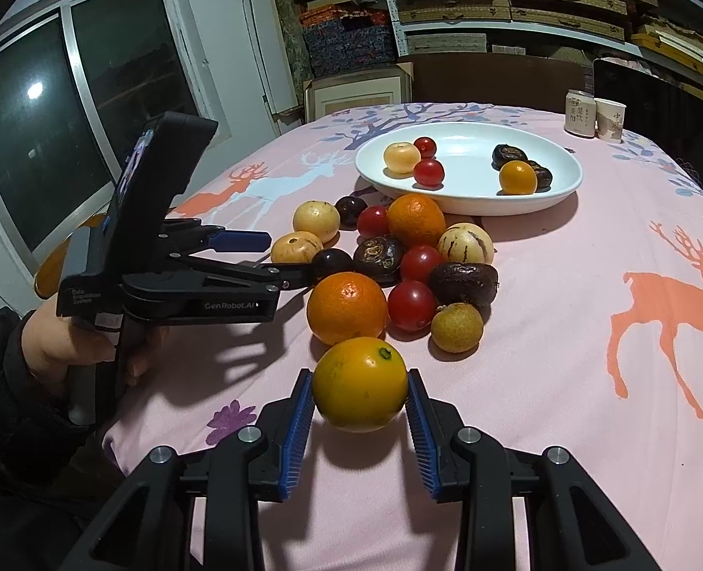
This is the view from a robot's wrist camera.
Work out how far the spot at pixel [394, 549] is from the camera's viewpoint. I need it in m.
0.090
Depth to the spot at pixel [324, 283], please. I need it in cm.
16.6
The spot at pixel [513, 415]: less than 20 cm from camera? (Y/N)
Y
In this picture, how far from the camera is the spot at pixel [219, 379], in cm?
17.8
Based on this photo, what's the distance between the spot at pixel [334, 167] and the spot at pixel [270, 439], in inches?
15.7
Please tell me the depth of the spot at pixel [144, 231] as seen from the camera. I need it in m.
0.120
